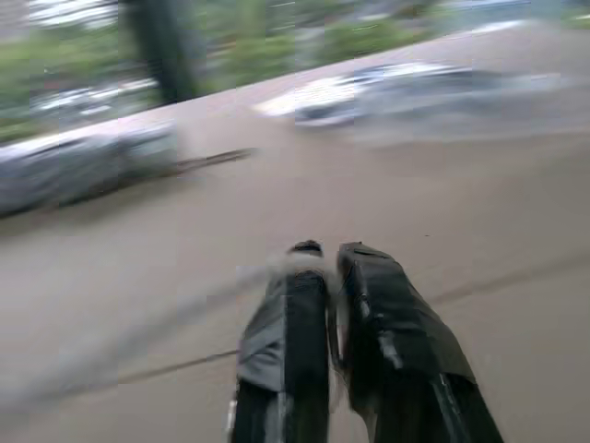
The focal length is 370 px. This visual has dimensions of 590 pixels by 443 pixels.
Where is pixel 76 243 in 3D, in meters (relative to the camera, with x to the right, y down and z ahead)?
(-0.144, 0.014, 0.244)

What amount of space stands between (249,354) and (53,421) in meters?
0.126

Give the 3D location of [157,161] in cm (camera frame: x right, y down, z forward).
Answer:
(-11.1, -5.1, 30.1)

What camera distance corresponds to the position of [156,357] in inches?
6.03

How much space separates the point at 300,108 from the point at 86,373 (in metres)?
0.273

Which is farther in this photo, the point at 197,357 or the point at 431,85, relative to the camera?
the point at 431,85

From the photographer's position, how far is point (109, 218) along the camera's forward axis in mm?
263

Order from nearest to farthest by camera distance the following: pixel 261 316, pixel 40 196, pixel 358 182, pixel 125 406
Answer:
pixel 261 316
pixel 125 406
pixel 358 182
pixel 40 196

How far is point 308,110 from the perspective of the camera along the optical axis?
33.3 cm

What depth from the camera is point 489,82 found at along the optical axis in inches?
11.96

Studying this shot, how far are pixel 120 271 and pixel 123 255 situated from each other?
1.7 centimetres

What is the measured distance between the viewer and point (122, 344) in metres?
0.162

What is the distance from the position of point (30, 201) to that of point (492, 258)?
12.20 inches

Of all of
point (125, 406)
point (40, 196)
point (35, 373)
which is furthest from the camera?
point (40, 196)

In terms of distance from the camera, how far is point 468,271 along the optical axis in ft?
0.509

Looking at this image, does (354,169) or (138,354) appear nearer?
(138,354)

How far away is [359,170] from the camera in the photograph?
0.245 meters

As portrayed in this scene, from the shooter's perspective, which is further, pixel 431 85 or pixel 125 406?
pixel 431 85

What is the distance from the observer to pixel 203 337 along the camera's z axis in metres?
0.156

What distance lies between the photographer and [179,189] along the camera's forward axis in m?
0.277

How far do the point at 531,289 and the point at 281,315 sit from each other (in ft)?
0.406

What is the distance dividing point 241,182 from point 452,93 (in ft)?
0.611

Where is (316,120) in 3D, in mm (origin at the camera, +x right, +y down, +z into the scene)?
(23, -92, 325)
